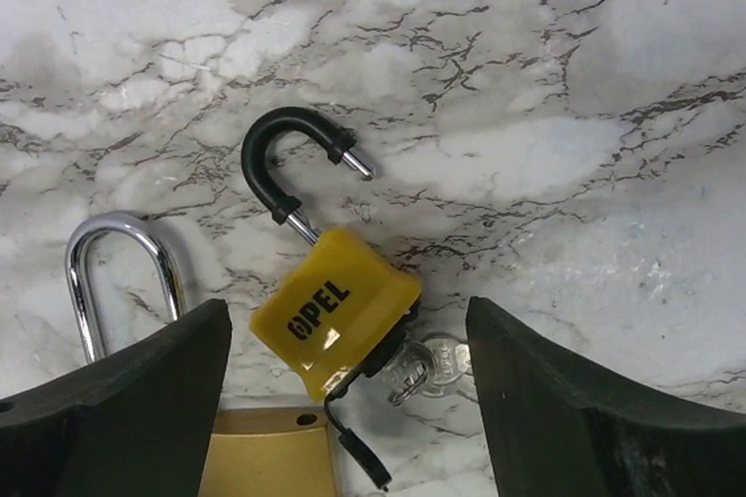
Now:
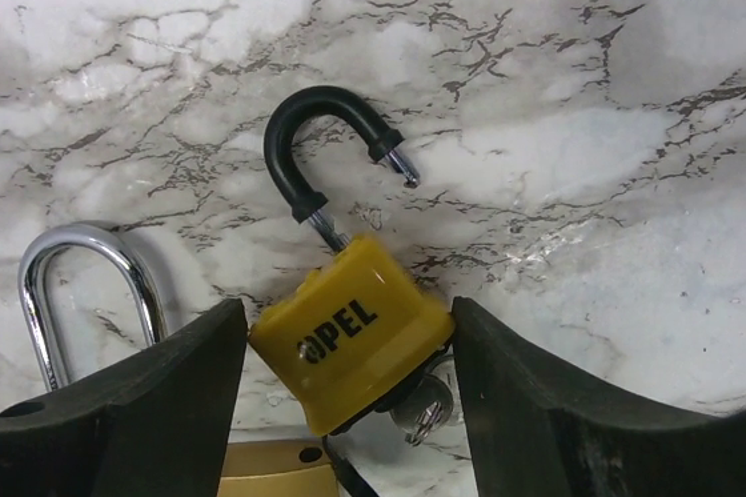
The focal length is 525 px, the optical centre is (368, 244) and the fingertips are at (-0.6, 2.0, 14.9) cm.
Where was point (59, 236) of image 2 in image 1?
[98, 223]
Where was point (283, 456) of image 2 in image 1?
[282, 420]
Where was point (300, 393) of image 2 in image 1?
[294, 365]
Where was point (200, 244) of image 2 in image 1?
[215, 232]
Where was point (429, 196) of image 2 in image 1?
[411, 193]
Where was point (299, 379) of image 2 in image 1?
[292, 352]
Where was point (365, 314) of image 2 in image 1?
[339, 291]
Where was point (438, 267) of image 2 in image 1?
[420, 255]
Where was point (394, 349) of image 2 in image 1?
[368, 319]
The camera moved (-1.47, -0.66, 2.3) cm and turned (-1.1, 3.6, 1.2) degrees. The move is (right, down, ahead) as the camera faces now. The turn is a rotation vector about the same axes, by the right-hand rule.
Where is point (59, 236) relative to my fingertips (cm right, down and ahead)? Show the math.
Match in image 1: (98, 223)
Lens distortion: small
Without the rotation = (98, 223) rotated by (1.1, -3.6, -1.2) degrees = (54, 218)
Disparity in y = 218 − 236 = -18 px
Pixels from centre = 218 − 244 = -26 px
Depth = (focal length × move down − pixels from centre × move ahead) ÷ disparity = (525 × (-0.66) − (-26) × 2.3) ÷ (-18) = (-346.5 − (-59.8)) ÷ (-18) = -286.7 ÷ (-18) = 15.9 cm
Right of the camera = (x − centre x) × depth ÷ focal length = (59 − 368) × 15.9 ÷ 525 = -9.4 cm
Down from the camera = (y − centre y) × depth ÷ focal length = (236 − 244) × 15.9 ÷ 525 = -0.2 cm
From the fingertips = (right, down, depth) − fingertips = (-9.4, -0.2, 15.9) − (-0.6, 2.0, 14.9) = (-8.8, -2.2, 1.0) cm
Between the fingers? no
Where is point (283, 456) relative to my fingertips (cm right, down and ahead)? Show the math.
Match in image 1: (282, 420)
Lens distortion: small
Without the rotation = (282, 420) rotated by (1.1, -3.6, -1.2) degrees = (252, 413)
Disparity in y = 413 − 456 = -43 px
Pixels from centre = 413 − 244 = 169 px
Depth = (focal length × move down − pixels from centre × move ahead) ÷ disparity = (525 × (-0.66) − 169 × 2.3) ÷ (-43) = (-346.5 − 388.7) ÷ (-43) = -735.2 ÷ (-43) = 17.1 cm
Right of the camera = (x − centre x) × depth ÷ focal length = (283 − 368) × 17.1 ÷ 525 = -2.8 cm
Down from the camera = (y − centre y) × depth ÷ focal length = (456 − 244) × 17.1 ÷ 525 = 6.9 cm
From the fingertips = (right, down, depth) − fingertips = (-2.8, 6.9, 17.1) − (-0.6, 2.0, 14.9) = (-2.2, 4.9, 2.2) cm
Between the fingers? no
